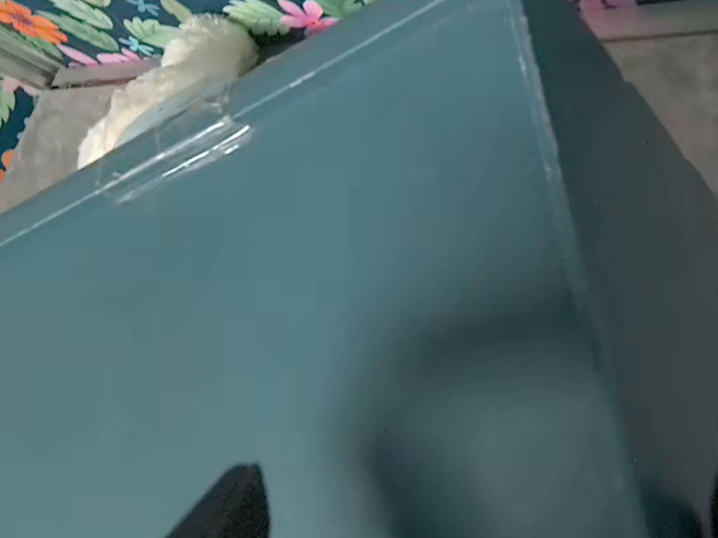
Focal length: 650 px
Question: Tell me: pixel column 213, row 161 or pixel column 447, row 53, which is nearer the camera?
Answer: Pixel column 447, row 53

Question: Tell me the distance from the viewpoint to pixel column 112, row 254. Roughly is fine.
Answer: 19 cm

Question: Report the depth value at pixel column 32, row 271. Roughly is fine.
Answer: 21 cm

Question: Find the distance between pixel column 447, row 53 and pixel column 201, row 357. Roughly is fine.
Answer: 9 cm

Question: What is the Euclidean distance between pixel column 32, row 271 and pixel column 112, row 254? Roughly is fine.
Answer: 4 cm

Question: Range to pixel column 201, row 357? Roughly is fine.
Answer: 16 cm

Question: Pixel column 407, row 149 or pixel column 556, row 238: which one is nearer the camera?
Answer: Pixel column 556, row 238

